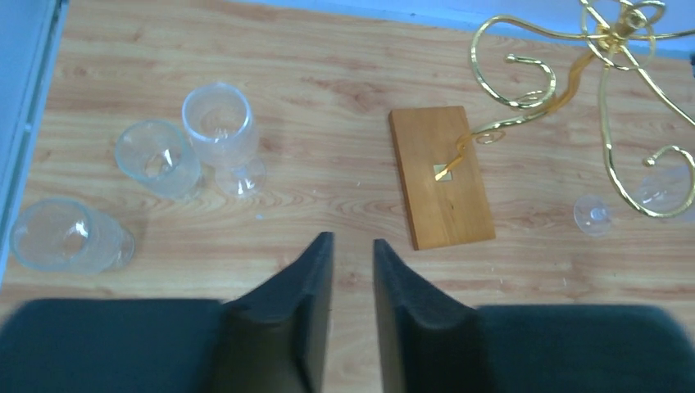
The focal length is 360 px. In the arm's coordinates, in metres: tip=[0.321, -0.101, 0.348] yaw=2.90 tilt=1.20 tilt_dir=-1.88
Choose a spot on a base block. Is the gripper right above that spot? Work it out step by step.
Base block: pixel (450, 216)
Where the gripper would land: (308, 292)
Gap right in the image ≈ 0.192 m
Gap up in the image ≈ 0.109 m
Image right, in the arm's axes = (cos(yaw), sin(yaw)) = (cos(2.90), sin(2.90)) = (-0.971, 0.239)
Image up, in the arm's axes = (-sin(yaw), cos(yaw)) = (-0.239, -0.971)
Move = gap right × image right + gap up × image up = 0.192 × (-0.971, 0.239) + 0.109 × (-0.239, -0.971) = (-0.212, -0.060) m
Goal = tip + move = (0.321, -0.101) + (-0.212, -0.060) = (0.109, -0.161) m
Length of the move = √((-0.212)² + (-0.060)²) = 0.220 m
Lined up (within 0.02 m)? 0.220 ≥ 0.02, so no
